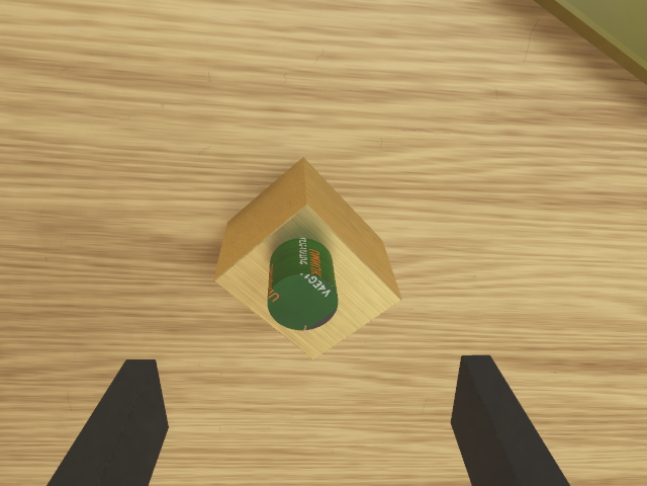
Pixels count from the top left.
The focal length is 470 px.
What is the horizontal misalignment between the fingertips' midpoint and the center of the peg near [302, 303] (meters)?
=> 0.024
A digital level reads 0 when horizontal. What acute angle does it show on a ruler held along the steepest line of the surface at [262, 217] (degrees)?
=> 90
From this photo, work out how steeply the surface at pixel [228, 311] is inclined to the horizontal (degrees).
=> 0
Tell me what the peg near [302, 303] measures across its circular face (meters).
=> 0.026
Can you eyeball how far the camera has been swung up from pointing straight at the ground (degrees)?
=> 31
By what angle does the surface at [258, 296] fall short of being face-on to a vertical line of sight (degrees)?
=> 0
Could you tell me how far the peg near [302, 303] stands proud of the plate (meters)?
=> 0.025
